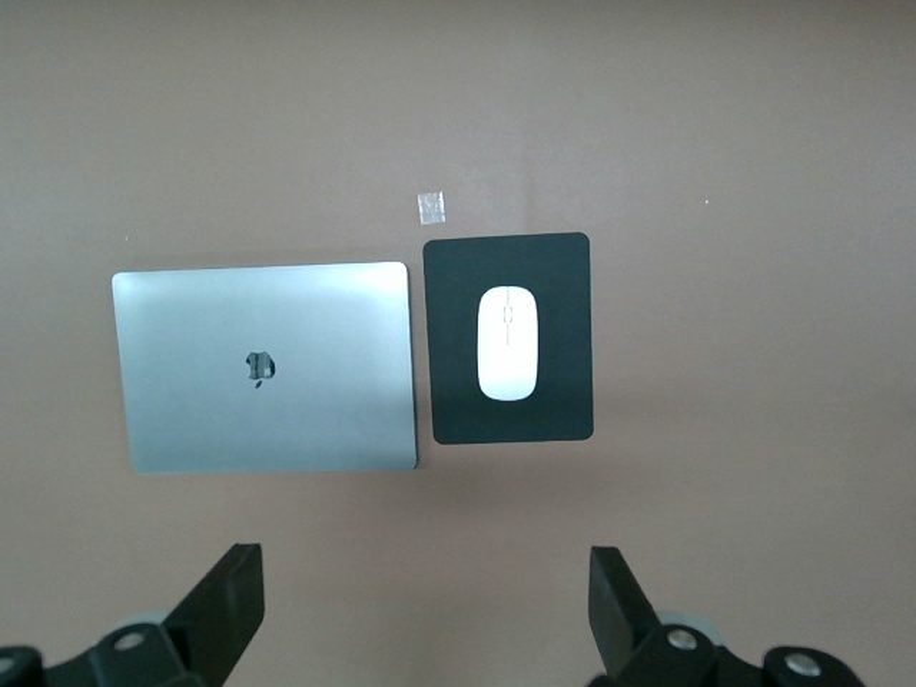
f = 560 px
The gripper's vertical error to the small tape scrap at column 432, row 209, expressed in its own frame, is 6.5 in up.
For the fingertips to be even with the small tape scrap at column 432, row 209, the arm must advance 15.6 in.
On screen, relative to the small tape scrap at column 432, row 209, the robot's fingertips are lower.
